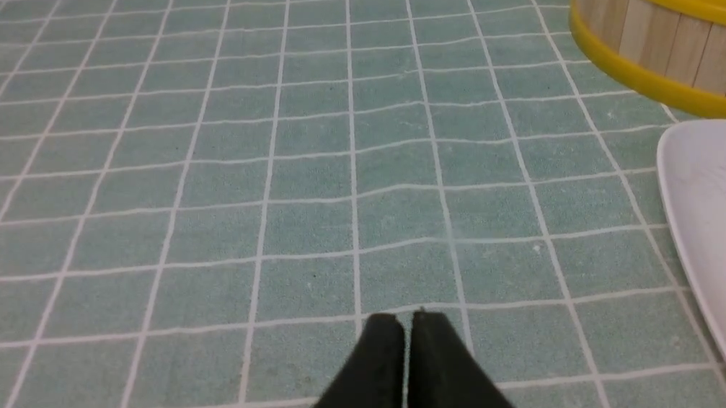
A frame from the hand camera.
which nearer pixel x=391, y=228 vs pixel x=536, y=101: pixel x=391, y=228
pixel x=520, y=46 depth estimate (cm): 45.0
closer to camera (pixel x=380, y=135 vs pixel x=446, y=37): pixel x=380, y=135
